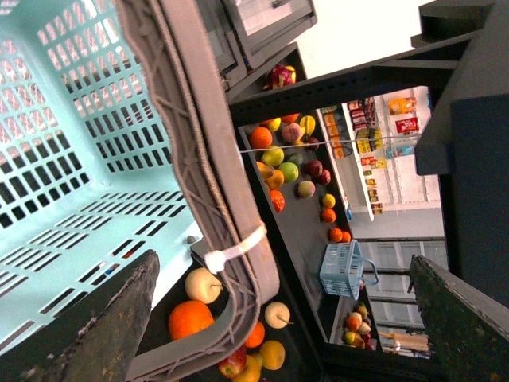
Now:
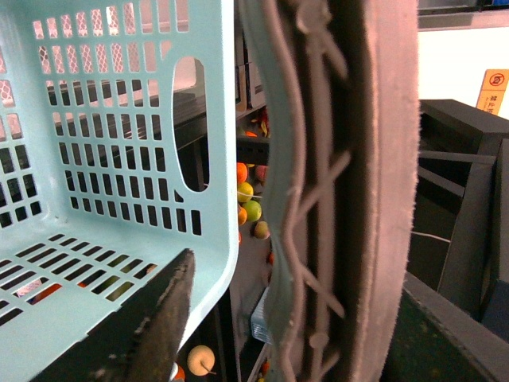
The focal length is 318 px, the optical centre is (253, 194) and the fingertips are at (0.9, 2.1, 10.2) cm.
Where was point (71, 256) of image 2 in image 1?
[117, 202]
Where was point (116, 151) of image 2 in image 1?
[125, 112]
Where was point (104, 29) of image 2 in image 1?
[85, 17]
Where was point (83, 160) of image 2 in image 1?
[105, 129]
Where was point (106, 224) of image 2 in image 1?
[137, 177]
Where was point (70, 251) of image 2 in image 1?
[116, 200]
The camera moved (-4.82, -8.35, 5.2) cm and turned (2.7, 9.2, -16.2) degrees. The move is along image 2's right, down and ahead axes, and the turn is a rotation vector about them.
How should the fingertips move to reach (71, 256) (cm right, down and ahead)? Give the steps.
In image 1: (117, 202)
Lens distortion: small
Corrected for the turn = (117, 202) rotated by (-2.7, -9.2, 16.2) degrees = (54, 169)
Parallax in y = 169 - 256 = -87 px
Pixels from centre = 169 - 194 = -25 px
Depth = (focal length * move down - pixels from centre * move ahead) / parallax = (318 * (-8.35) - (-25) * 5.2) / (-87) = (-2655.3 - (-130)) / (-87) = -2525.3 / (-87) = 29.0 cm
Right of the camera ~ -16.7 cm
Down from the camera ~ 5.8 cm
Offset = (right, down, depth) - fingertips = (-16.7, 5.8, 29.0) - (0.9, 2.1, 10.2) = (-17.6, 3.7, 18.8) cm
Is that point where the fingertips would close? no
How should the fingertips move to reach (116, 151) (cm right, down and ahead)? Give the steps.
In image 1: (125, 112)
Lens distortion: small
Corrected for the turn = (125, 112) rotated by (-2.7, -9.2, 16.2) degrees = (93, 80)
Parallax in y = 80 - 151 = -71 px
Pixels from centre = 80 - 194 = -114 px
Depth = (focal length * move down - pixels from centre * move ahead) / parallax = (318 * (-8.35) - (-114) * 5.2) / (-71) = (-2655.3 - (-592.8)) / (-71) = -2062.5 / (-71) = 29.0 cm
Right of the camera = (x - centre x) * depth / focal length = (116 - 253) * 29.0 / 318 = -12.5 cm
Down from the camera = (y - centre y) * depth / focal length = (151 - 194) * 29.0 / 318 = -3.9 cm
Offset = (right, down, depth) - fingertips = (-12.5, -3.9, 29.0) - (0.9, 2.1, 10.2) = (-13.4, -6.0, 18.8) cm
Is that point where the fingertips would close? no
